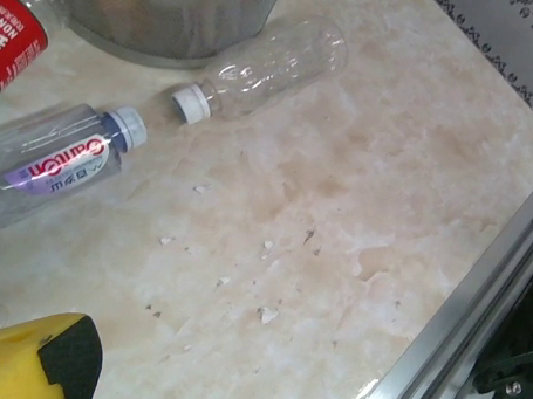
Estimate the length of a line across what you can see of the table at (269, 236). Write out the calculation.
Real size ≈ 27.9 cm
Opposite edges: (163, 125), (390, 364)
Size in the image = √((390 - 163)² + (364 - 125)²) = 330 px
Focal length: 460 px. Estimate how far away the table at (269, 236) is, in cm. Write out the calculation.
Depth = focal length × real size / size in the image = 460 × 27.9 / 330 = 38.9 cm
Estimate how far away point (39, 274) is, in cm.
30.9
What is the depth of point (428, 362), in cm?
39.9
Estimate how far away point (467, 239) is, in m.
0.476
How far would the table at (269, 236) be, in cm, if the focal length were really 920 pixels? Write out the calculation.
Depth = focal length × real size / size in the image = 920 × 27.9 / 330 = 77.8 cm
